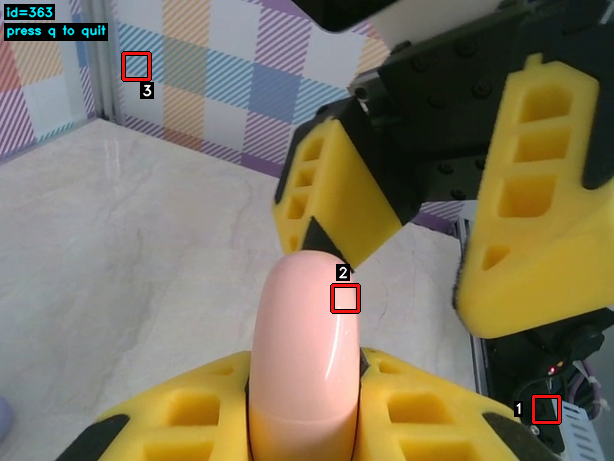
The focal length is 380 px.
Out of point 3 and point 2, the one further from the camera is point 3.
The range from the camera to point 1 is 41.0 cm.
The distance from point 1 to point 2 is 46.6 cm.
